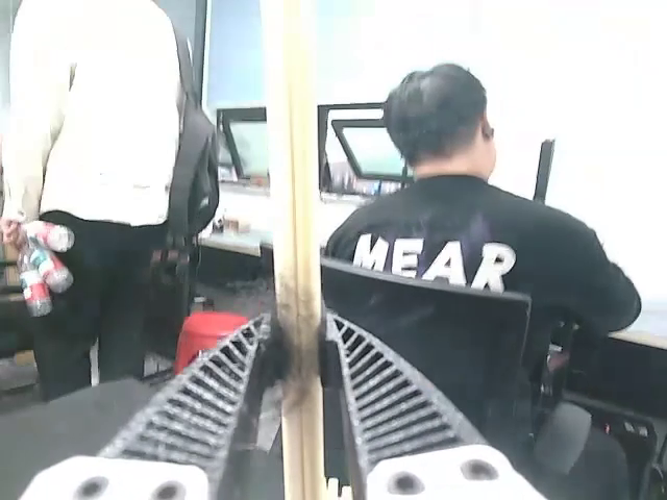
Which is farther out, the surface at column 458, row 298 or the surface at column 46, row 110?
The surface at column 46, row 110.
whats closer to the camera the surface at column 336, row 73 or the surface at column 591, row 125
The surface at column 591, row 125.
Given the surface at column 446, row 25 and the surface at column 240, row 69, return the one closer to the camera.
The surface at column 446, row 25.
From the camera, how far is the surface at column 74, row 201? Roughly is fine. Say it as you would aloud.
One hundred five centimetres.
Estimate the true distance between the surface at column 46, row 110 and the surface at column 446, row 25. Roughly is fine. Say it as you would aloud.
One hundred fifty-nine centimetres.
